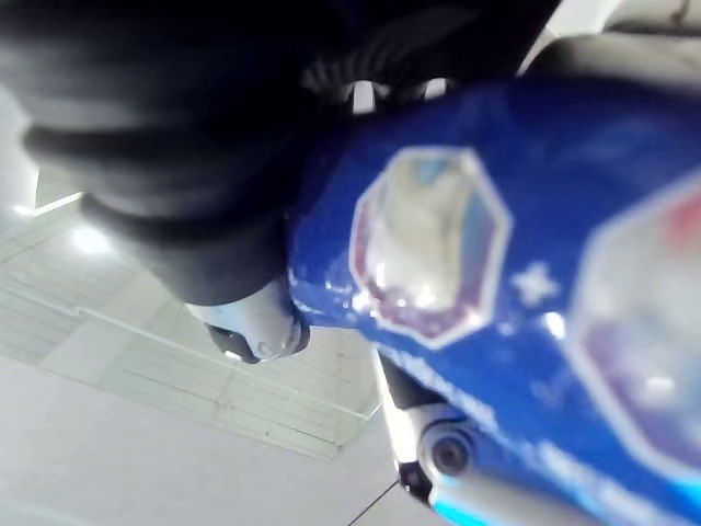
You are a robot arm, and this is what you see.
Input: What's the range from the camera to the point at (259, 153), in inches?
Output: 2.5 in
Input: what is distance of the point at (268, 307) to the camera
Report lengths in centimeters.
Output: 10.0 cm
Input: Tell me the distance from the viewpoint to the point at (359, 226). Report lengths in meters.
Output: 0.071 m
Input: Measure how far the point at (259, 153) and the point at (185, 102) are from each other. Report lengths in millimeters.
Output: 16 mm
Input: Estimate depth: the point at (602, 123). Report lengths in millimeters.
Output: 44 mm
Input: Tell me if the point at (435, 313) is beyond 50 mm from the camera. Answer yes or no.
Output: yes
